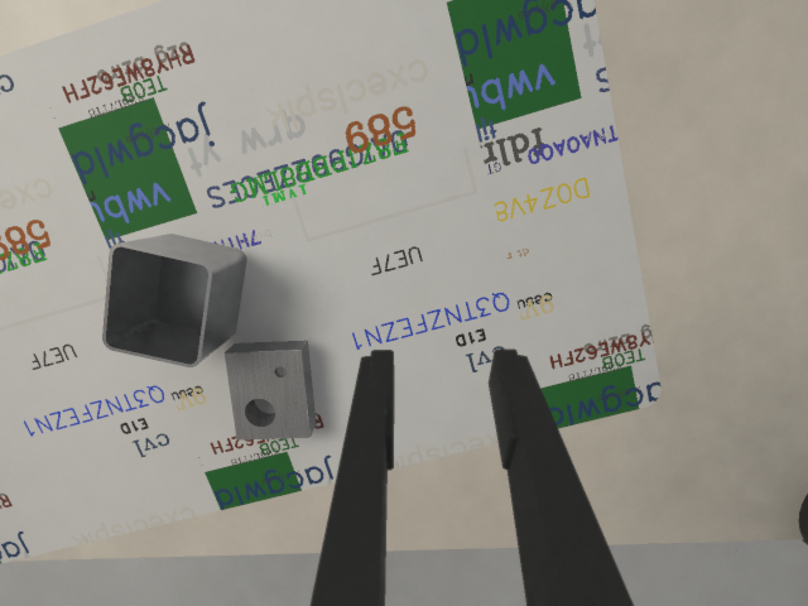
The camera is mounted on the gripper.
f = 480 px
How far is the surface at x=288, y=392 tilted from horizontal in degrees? About 0°
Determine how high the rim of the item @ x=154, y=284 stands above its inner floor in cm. About 6 cm
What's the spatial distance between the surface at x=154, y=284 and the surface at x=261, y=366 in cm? About 9 cm
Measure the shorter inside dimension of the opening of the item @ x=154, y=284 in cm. About 6 cm
